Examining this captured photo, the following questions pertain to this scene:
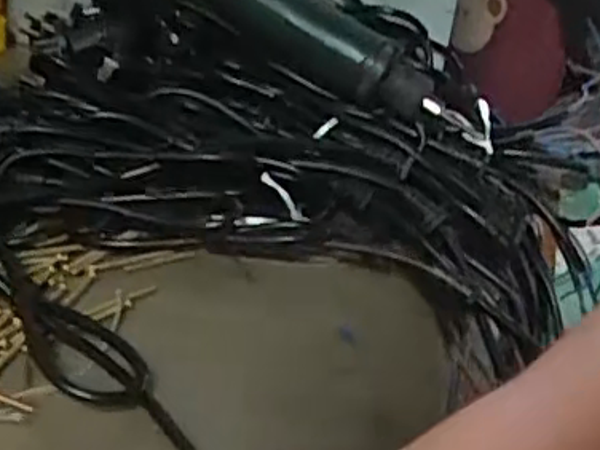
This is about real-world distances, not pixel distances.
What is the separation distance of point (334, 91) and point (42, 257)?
21.6 centimetres

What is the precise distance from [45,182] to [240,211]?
0.11 meters

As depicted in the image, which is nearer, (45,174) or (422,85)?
(45,174)

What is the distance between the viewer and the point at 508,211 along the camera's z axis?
53.3cm

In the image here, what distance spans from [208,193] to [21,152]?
4.05 inches

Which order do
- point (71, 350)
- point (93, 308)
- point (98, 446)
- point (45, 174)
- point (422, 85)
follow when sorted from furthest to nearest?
point (422, 85) → point (45, 174) → point (93, 308) → point (71, 350) → point (98, 446)

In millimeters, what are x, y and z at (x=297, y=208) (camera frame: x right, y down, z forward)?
(-2, -8, 495)

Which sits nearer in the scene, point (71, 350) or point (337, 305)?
point (71, 350)

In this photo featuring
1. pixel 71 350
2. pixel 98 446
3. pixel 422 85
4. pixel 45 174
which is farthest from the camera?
pixel 422 85

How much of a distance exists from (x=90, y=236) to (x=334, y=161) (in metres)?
0.14

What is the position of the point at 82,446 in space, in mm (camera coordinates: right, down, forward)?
(-85, 86, 340)

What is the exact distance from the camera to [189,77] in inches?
21.13

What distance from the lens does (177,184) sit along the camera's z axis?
1.564ft

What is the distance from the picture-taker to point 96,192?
472 millimetres

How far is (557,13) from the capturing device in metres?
1.21

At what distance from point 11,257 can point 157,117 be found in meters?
0.11

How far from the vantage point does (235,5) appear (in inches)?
21.74

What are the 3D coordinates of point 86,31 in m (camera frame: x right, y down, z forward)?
(-0.135, -0.121, 0.576)

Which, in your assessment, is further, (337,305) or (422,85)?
(422,85)

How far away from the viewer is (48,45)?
562 millimetres

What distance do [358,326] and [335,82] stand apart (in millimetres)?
188

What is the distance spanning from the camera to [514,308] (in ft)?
1.62

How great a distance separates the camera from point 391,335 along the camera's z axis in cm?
42.8
